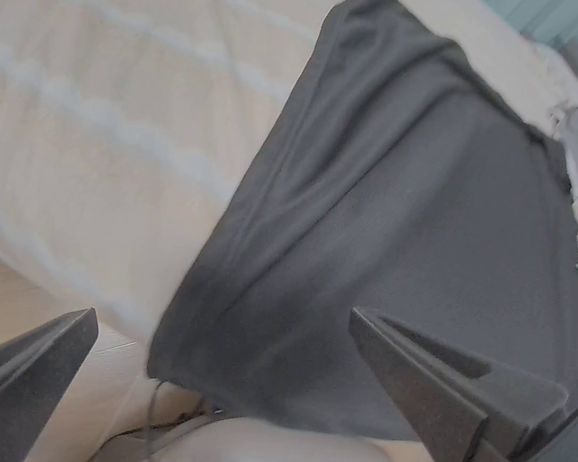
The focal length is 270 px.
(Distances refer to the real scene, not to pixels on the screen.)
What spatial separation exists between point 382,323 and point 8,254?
0.542 ft

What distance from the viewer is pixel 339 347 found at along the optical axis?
141 millimetres

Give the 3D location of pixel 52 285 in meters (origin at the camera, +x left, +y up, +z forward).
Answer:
(0.110, -0.032, 0.102)

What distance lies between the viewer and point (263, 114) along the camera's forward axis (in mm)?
149

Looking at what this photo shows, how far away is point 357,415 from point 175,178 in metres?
0.16

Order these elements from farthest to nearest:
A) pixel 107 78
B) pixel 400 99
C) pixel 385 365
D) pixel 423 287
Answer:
pixel 400 99 → pixel 423 287 → pixel 107 78 → pixel 385 365

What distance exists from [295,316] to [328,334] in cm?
2.1

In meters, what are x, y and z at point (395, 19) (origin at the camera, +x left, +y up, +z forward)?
(-0.127, 0.215, 0.239)

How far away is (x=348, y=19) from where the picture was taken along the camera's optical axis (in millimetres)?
203

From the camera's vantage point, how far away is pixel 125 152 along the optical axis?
111 mm

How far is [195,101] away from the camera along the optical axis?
0.13m

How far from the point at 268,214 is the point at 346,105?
0.309ft

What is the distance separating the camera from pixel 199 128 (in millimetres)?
130

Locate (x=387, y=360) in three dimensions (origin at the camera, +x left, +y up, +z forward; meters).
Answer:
(-0.030, -0.039, 0.081)

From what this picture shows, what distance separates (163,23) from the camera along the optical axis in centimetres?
13.4

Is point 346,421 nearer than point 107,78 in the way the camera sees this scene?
No

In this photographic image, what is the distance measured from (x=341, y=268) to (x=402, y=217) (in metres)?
0.06

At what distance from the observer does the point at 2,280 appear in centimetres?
32.4

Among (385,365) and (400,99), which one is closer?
(385,365)

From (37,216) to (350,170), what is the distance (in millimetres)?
169

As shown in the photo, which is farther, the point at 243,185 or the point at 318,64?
the point at 318,64

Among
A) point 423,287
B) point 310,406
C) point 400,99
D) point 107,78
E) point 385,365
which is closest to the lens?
point 385,365

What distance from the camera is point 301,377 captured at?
134 mm
